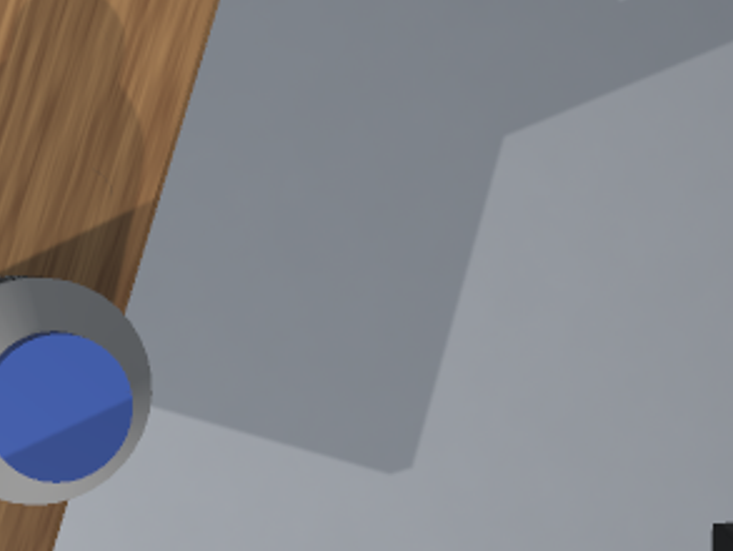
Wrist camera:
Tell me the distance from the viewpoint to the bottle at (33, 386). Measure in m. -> approx. 0.25 m
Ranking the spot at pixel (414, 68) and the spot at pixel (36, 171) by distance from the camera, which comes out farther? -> the spot at pixel (414, 68)
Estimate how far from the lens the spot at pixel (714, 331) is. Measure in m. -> approx. 1.41 m
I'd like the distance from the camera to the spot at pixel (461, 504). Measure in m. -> approx. 1.31 m
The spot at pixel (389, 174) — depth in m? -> approx. 1.28 m
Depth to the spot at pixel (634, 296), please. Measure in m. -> approx. 1.38 m
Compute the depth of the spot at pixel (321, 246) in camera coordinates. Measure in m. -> approx. 1.26 m
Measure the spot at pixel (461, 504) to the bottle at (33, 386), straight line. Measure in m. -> approx. 1.09 m
